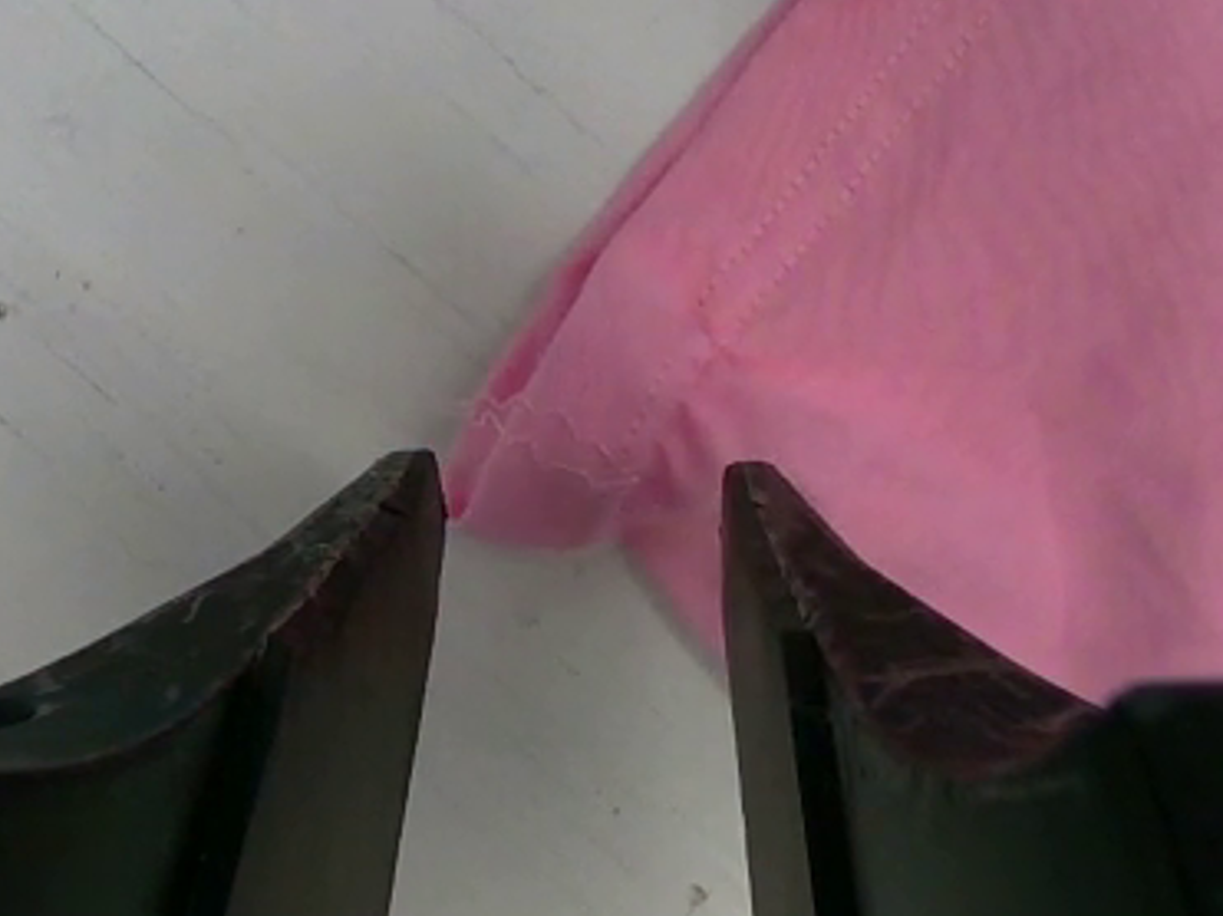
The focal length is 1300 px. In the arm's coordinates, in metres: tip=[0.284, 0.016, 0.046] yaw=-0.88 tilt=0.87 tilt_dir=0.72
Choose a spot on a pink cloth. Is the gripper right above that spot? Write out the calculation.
Pink cloth: at (1185, 232)
Going straight down, the gripper lands at: (590, 462)
Error right in the picture ≈ 0.082 m
Error up in the picture ≈ 0.031 m
Picture right, in the arm's axes = (cos(yaw), sin(yaw)) = (cos(-0.88), sin(-0.88)) = (0.637, -0.771)
Picture up, in the arm's axes = (-sin(yaw), cos(yaw)) = (0.771, 0.637)
Move = error right · picture right + error up · picture up = 0.082 · (0.637, -0.771) + 0.031 · (0.771, 0.637) = (0.076, -0.043) m
New position = tip + move = (0.284, 0.016) + (0.076, -0.043) = (0.360, -0.027) m
Distance to move = √(0.076² + (-0.043)²) = 0.087 m
Lined up (within 0.02 m)? 0.087 ≥ 0.02, so no
